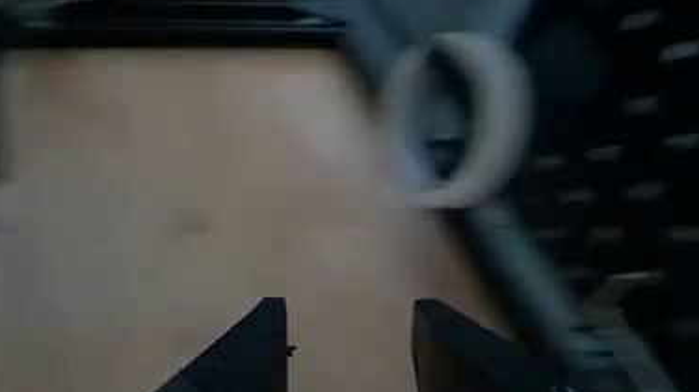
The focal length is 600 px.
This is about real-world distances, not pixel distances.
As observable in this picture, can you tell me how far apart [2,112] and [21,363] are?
0.24 meters

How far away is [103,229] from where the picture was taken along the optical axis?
38.8 cm

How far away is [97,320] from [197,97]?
0.25m

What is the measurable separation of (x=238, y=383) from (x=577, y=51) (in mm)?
343

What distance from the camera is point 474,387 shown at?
7.9 cm

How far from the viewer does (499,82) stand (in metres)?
0.32

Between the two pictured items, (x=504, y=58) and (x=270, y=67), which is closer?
(x=504, y=58)

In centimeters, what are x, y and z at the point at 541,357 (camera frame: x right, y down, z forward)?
(11.5, 9.8, 37.5)

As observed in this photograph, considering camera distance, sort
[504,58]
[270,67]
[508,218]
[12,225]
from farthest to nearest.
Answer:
[270,67] > [508,218] > [12,225] > [504,58]

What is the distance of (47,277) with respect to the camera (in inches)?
13.73

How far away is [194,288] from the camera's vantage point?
0.37 metres

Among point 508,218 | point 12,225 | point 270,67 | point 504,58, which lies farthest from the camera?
point 270,67

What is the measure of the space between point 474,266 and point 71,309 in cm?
26.5

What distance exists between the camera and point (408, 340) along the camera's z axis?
37.4 centimetres

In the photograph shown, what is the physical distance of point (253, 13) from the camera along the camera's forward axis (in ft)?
2.06

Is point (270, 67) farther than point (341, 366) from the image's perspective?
Yes

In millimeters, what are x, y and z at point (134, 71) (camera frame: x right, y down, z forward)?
(-194, -112, 535)

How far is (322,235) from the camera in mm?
428

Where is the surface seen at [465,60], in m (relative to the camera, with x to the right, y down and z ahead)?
(0.061, -0.073, 0.336)

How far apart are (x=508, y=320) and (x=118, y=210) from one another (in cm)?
26.9

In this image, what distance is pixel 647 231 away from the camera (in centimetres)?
33.0

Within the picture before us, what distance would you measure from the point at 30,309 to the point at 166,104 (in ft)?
0.75

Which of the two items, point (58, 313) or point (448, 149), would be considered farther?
point (448, 149)
